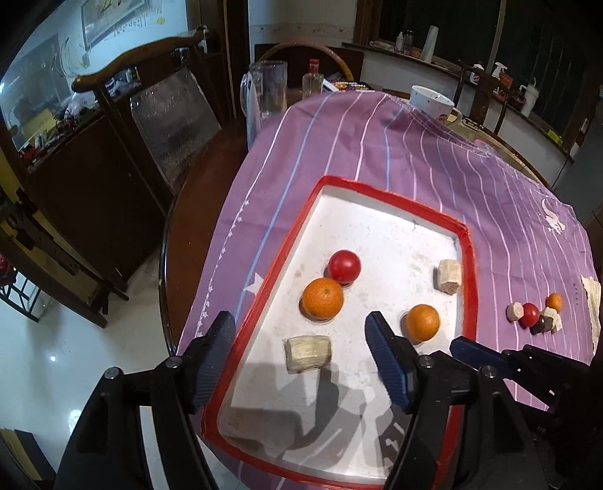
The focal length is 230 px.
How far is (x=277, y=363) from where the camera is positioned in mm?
181

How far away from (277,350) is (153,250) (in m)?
1.25

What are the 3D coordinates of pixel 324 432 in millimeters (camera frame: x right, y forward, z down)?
(20, 148, 147)

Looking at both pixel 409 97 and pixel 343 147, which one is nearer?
pixel 343 147

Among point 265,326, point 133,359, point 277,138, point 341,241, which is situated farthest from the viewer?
point 133,359

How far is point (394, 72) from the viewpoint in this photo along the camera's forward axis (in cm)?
108.1

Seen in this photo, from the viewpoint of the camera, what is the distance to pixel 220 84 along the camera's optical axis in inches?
43.86

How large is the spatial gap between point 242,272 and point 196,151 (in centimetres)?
50.7

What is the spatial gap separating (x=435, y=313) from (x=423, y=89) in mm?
491

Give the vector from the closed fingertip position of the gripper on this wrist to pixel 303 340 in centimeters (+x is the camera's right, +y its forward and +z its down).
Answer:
(0.2, 4.0, 3.2)

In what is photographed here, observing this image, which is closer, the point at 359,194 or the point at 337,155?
the point at 359,194

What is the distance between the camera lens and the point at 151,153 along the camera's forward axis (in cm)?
43.8

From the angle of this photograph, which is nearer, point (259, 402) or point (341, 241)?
point (259, 402)

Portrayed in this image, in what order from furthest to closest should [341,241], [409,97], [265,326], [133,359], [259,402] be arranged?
1. [133,359]
2. [409,97]
3. [341,241]
4. [265,326]
5. [259,402]

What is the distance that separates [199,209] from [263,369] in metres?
0.24

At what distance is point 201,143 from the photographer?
0.57 meters

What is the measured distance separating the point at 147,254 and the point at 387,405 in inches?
52.36

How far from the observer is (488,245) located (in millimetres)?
252

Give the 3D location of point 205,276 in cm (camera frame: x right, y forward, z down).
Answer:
(-10.1, 23.4, 2.4)

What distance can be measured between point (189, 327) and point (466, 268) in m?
0.31

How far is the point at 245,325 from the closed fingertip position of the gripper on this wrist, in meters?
0.06

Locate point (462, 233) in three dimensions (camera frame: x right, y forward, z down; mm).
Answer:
(205, 240, -25)

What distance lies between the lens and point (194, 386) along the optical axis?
0.06 meters

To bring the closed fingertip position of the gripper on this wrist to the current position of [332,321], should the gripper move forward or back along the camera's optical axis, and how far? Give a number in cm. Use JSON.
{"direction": "forward", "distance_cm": 7.2}

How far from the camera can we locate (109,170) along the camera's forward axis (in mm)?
654

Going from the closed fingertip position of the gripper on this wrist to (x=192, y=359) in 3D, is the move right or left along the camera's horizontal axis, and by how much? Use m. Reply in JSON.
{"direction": "left", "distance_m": 0.041}

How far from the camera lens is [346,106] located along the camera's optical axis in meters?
0.33
